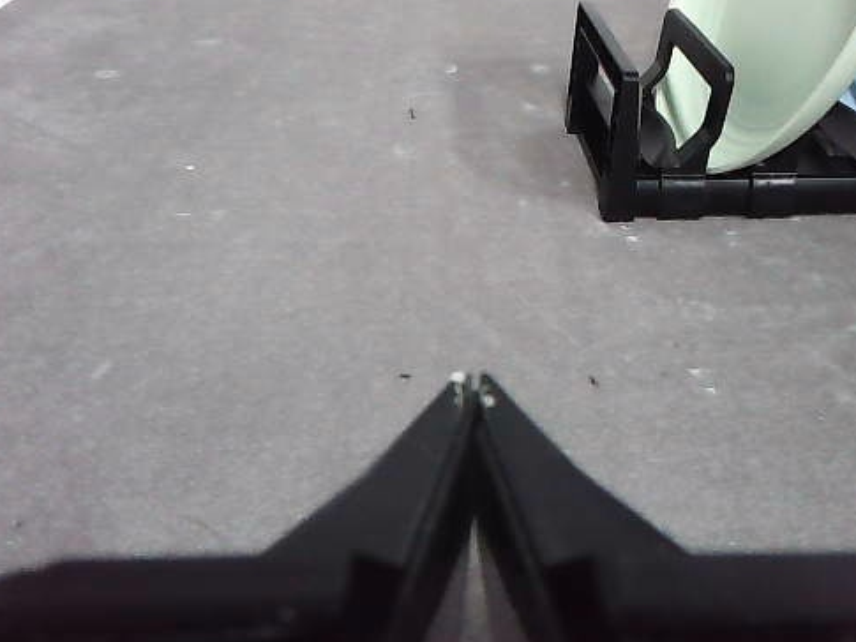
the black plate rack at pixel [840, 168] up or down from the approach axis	down
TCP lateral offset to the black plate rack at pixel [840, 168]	200 millimetres right
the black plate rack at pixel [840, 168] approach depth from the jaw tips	308 millimetres
